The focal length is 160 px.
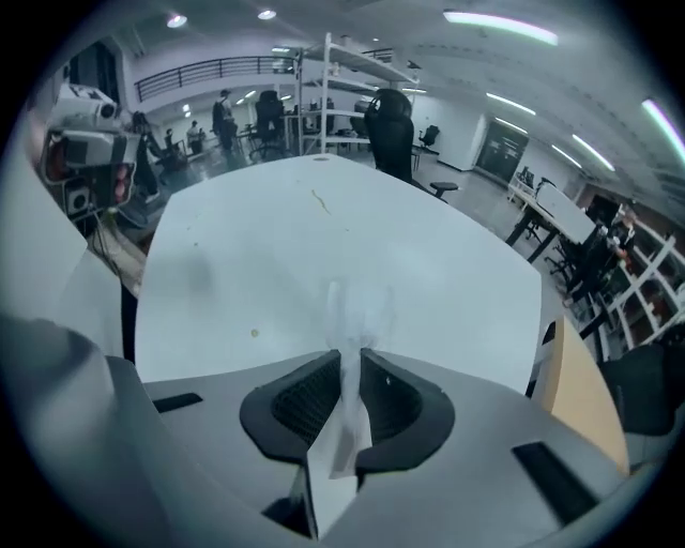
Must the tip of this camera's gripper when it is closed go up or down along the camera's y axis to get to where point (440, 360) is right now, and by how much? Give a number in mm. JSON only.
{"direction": "down", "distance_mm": 25}

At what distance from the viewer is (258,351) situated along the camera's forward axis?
0.116 meters

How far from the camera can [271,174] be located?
37.9 centimetres

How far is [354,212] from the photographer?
26.5 centimetres

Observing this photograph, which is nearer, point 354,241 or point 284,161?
point 354,241

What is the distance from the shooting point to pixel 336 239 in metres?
0.214

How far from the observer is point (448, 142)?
3952 mm

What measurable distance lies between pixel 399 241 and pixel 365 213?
0.083 m

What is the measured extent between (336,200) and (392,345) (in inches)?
10.27

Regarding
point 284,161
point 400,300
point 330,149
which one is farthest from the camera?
point 330,149

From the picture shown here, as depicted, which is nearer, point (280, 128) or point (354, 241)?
point (354, 241)

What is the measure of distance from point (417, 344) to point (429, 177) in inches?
170.15

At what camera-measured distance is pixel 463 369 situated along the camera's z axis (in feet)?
0.385

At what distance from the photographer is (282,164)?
1.489 ft

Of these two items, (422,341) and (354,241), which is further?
(354,241)

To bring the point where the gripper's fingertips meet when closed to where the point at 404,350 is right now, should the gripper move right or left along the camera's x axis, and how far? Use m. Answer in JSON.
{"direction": "right", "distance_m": 0.054}

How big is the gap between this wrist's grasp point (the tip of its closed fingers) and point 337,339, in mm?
24

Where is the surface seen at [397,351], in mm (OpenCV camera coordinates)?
(42, 70, 134)

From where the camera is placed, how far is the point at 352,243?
211 millimetres

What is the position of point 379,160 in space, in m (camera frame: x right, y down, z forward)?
(0.195, -0.763, 0.948)

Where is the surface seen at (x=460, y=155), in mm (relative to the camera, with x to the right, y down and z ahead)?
(3577, -3819, 3926)

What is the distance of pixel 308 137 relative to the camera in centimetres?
188.8

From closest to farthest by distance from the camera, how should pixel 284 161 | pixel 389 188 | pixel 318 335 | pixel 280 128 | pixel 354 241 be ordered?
pixel 318 335, pixel 354 241, pixel 389 188, pixel 284 161, pixel 280 128

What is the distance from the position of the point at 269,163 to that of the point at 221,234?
423mm

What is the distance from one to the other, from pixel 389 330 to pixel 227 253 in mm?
217

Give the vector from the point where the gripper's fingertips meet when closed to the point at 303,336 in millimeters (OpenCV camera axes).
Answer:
(-33, 1, 23)

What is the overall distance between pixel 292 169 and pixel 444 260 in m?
0.466
